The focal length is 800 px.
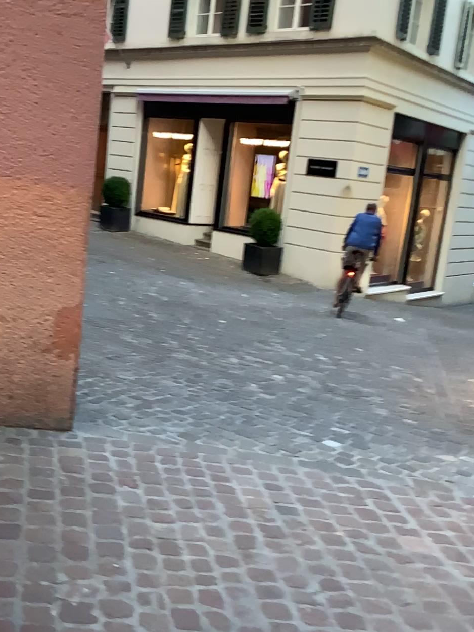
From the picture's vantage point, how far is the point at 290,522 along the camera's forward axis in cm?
299

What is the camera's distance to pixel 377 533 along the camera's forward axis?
3.02m

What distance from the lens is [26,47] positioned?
10.4 feet

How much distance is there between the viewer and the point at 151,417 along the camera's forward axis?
3949 mm

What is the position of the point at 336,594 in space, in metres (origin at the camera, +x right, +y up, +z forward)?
(0.31, -0.87, 2.52)

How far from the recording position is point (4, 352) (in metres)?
3.38

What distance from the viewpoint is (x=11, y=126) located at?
3207mm

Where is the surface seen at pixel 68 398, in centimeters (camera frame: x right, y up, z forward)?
(-75, -37, 357)

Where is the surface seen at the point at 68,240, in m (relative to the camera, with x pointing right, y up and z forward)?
(-0.71, 0.32, 3.35)

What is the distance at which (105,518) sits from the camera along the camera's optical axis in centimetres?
273

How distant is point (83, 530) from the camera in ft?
8.57

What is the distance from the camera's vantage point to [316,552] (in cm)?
278
